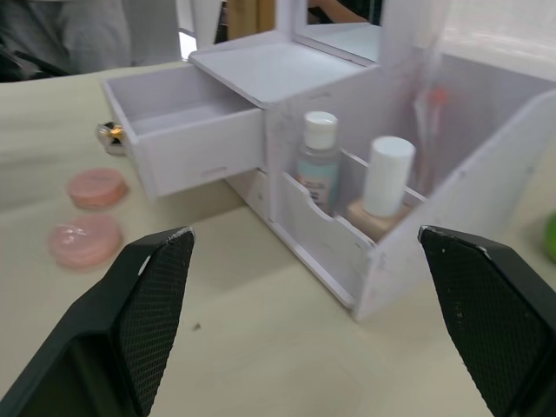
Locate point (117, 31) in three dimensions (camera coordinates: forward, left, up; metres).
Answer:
(1.051, 0.502, 0.545)

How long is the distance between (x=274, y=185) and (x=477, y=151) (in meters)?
0.146

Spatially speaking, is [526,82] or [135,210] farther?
[135,210]

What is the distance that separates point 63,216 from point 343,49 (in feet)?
1.032

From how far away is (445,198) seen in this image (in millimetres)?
210

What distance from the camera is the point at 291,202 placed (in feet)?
0.880

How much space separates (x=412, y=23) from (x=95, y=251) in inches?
12.69

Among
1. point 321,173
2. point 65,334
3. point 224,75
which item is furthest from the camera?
point 224,75

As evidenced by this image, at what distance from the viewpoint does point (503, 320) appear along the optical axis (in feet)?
0.220

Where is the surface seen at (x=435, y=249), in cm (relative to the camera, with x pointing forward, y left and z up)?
(9.5, -4.4, -1.2)

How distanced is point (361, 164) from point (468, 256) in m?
0.177

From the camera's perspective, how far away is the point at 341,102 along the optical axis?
0.276 meters

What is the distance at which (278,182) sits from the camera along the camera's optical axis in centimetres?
27.8

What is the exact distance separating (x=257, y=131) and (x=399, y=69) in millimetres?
139

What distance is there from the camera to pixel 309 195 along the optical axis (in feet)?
0.827

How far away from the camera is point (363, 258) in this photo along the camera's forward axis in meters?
0.211

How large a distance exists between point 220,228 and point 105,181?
5.53 inches

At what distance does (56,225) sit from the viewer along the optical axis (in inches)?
12.43

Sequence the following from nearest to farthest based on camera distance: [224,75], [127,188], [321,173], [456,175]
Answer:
[456,175]
[321,173]
[224,75]
[127,188]

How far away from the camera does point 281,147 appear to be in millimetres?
265

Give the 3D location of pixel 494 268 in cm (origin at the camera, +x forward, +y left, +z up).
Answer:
(7.0, -4.5, -1.3)

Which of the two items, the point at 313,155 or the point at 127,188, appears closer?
the point at 313,155

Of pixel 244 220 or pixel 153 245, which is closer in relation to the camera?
pixel 153 245
